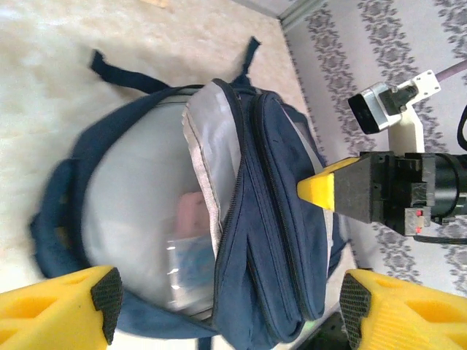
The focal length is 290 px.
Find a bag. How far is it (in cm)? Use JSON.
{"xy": [242, 146], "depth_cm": 23.4}
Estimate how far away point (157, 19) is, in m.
0.477
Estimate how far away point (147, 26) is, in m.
0.457
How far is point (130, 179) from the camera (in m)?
0.295
